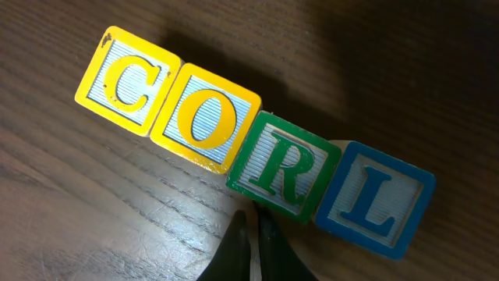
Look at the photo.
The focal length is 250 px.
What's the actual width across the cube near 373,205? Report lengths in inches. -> It's about 1.2 inches across.
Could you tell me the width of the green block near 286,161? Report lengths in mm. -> It's about 30 millimeters across.
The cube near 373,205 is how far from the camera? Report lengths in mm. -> I'd say 79 millimeters.
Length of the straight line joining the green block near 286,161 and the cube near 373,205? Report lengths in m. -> They're about 0.030 meters apart.
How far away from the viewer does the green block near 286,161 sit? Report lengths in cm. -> It's about 8.1 centimeters away.
